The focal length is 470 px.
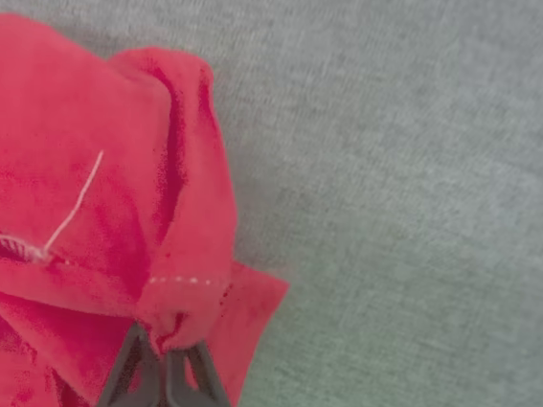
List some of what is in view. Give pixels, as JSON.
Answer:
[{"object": "pale thread", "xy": [89, 181]}]

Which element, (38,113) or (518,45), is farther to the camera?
(518,45)

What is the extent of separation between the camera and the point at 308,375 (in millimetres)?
137

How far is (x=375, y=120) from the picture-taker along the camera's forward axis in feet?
0.49

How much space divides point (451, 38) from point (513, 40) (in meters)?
0.02

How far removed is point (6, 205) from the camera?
126mm

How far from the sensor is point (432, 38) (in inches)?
6.07

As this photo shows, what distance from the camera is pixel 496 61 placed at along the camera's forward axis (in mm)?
155

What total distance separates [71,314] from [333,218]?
80mm

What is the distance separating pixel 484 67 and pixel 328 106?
4.5 cm

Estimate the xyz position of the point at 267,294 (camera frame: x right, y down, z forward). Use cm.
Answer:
(-0.1, 2.6, 13.5)

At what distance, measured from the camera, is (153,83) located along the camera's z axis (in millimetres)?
130

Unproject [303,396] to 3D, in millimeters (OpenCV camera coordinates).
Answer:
(9, 55, 136)

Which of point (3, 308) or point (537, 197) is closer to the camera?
point (3, 308)

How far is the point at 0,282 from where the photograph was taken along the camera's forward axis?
0.390 ft

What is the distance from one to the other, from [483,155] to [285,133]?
0.178 ft

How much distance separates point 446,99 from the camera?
15.2 cm
